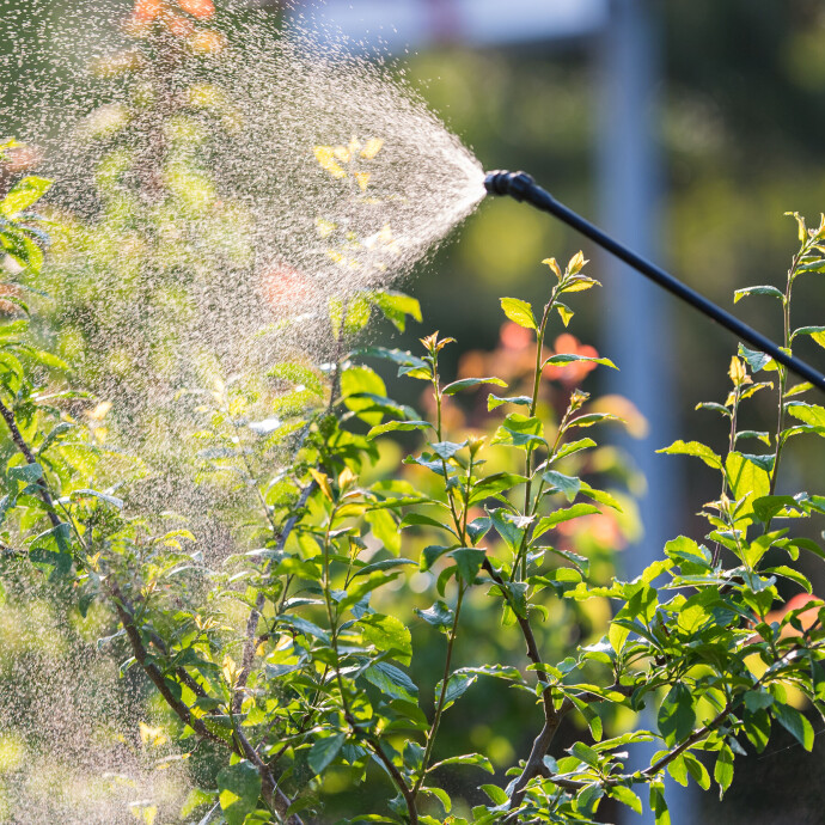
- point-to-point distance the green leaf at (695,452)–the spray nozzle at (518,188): 22.9 cm
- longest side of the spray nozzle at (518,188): 4.7 cm
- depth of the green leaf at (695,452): 114.3 cm
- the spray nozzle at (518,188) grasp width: 1.8 cm
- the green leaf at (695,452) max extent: 4.6 cm
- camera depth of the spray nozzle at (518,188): 108.3 cm
